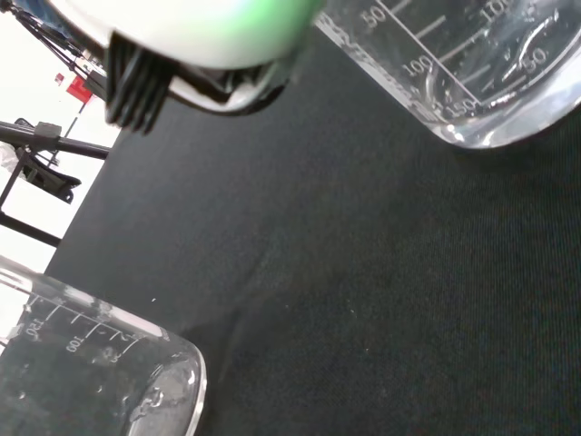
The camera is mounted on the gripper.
Does the camera see the spot at (x=4, y=98) from a shorter distance than the spot at (x=62, y=326)? True or false?
=> false
Does the camera see the spot at (x=320, y=370) from a shorter distance than the spot at (x=566, y=186)? True or false?
=> false
Distance of the spot at (x=384, y=390) from the lens?
=> Its depth is about 13.8 cm.
What's the distance from my viewpoint to the spot at (x=489, y=153)?
=> 15.5 cm or so.
the depth at the spot at (x=520, y=150)?
=> That's 14.6 cm.
How far do you reckon the spot at (x=62, y=326) is from the spot at (x=384, y=390)?
=> About 10.5 cm, straight-line.
